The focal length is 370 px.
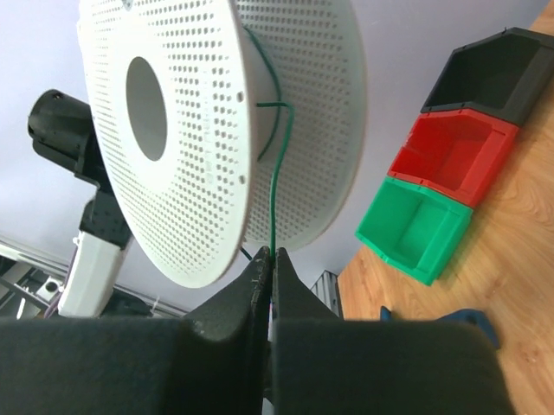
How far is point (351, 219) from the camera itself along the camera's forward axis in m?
0.84

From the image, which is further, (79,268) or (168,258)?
(79,268)

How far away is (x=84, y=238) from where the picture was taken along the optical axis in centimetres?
44.3

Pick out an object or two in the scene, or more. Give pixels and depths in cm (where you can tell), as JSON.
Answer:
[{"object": "spool", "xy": [219, 130], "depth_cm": 13.9}, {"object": "taut cable", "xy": [273, 202]}, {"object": "black bin", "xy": [500, 73], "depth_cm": 58.6}]

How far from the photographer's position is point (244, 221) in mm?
144

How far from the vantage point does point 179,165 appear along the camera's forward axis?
171 mm

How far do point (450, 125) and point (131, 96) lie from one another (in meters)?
0.52

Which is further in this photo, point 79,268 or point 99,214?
point 79,268

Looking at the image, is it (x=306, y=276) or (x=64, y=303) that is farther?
(x=306, y=276)

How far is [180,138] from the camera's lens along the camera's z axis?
16.4 centimetres

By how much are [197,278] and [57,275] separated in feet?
2.79

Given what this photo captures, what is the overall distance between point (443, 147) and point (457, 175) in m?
0.07

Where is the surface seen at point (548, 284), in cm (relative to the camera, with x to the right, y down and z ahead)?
(27.8, 7.9, 37.0)

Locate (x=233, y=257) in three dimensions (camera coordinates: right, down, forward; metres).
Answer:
(-0.018, 0.021, 0.158)

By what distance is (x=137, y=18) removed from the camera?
0.554 ft

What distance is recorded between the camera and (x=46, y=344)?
3.3 cm

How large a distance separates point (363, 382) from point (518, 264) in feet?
1.54

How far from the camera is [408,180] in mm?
562
